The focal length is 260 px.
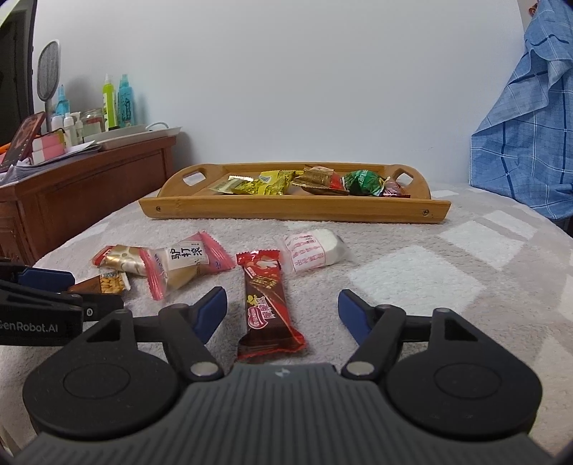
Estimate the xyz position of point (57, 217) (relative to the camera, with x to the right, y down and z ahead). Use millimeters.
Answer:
(-384, -17, 333)

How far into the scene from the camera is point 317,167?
320 mm

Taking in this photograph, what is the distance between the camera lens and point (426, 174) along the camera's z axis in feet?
2.051

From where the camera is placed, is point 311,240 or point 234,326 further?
point 311,240

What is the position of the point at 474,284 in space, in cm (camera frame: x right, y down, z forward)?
(15.1, 4.5, 16.9)

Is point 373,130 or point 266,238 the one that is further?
point 373,130

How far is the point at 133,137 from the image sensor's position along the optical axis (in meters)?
0.507

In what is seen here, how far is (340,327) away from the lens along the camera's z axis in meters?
0.150

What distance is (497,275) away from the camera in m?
0.174

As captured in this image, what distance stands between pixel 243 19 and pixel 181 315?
2.481 feet

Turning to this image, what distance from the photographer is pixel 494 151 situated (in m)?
0.520

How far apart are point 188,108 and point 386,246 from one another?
688 mm

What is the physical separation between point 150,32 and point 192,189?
659 millimetres

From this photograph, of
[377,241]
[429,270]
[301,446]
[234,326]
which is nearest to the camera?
[301,446]

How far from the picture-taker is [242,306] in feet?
0.563

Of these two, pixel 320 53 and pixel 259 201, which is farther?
pixel 320 53

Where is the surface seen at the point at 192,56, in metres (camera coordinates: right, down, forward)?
(-0.262, -0.491, 0.619)

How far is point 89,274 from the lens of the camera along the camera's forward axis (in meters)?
0.212

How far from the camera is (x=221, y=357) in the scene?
0.133 metres

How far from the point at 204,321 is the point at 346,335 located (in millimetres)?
84

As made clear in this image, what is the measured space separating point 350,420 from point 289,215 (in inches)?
10.16

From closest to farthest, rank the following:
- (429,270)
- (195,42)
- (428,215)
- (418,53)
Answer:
1. (429,270)
2. (428,215)
3. (418,53)
4. (195,42)

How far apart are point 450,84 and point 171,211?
2.284 ft
